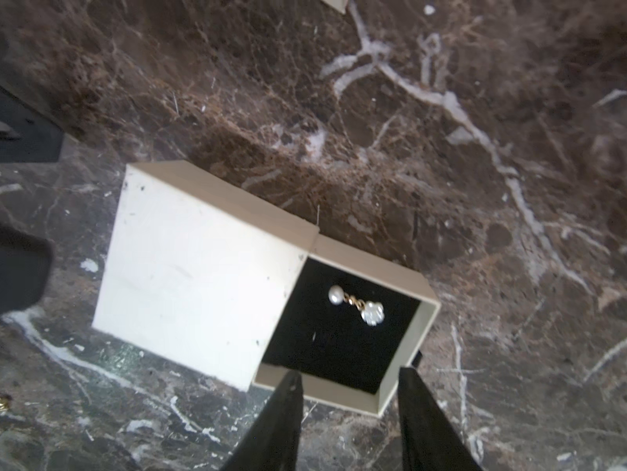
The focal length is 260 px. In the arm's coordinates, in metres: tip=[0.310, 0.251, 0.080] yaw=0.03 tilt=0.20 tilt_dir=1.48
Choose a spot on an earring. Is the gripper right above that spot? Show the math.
Earring: pixel (370, 308)
Where the gripper would land: (349, 308)
Error right in the picture ≈ 0.011 m
Error up in the picture ≈ 0.002 m
Picture right, in the arm's axes = (cos(yaw), sin(yaw)) = (cos(0.03), sin(0.03)) = (1.000, 0.030)
Picture up, in the arm's axes = (-sin(yaw), cos(yaw)) = (-0.030, 1.000)
Move = error right × picture right + error up × picture up = 0.011 × (1.000, 0.030) + 0.002 × (-0.030, 1.000) = (0.011, 0.002) m
Goal = tip + move = (0.310, 0.251) + (0.011, 0.002) = (0.321, 0.253) m
Length of the move = √(0.011² + 0.002²) = 0.011 m
Lined up (within 0.02 m)? 0.011 < 0.02, so yes
